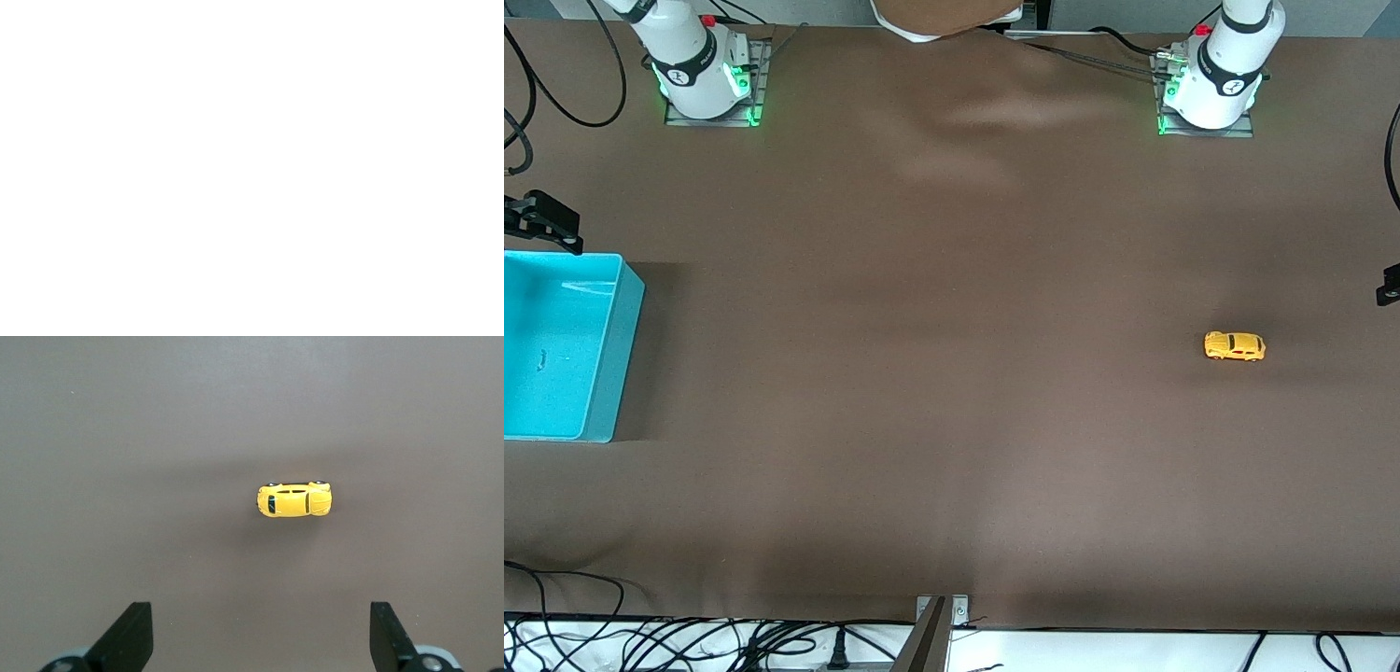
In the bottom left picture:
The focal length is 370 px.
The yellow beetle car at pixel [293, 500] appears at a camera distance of 20.1 inches.
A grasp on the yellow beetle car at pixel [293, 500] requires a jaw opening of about 1.8 inches.
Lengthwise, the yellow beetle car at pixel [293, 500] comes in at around 4.2 inches.
